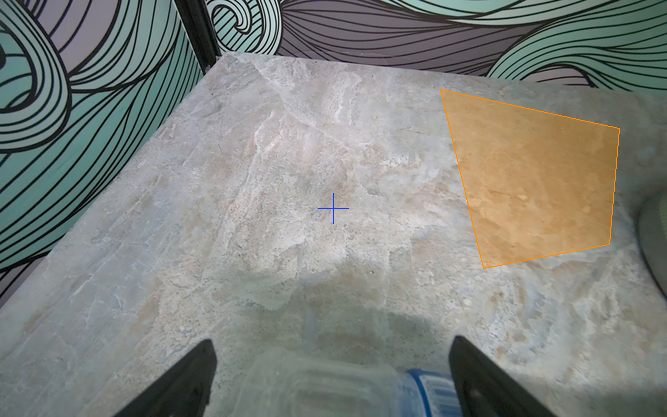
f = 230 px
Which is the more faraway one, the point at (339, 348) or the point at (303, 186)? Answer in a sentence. The point at (303, 186) lies farther out.
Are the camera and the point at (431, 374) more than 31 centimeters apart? no
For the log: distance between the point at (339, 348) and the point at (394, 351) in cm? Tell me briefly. About 3.5 centimeters.
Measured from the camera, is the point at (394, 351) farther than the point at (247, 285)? no
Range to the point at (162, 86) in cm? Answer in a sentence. The depth is 32.1 centimeters.
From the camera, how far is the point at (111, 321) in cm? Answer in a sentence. I'd estimate 15.6 centimeters.
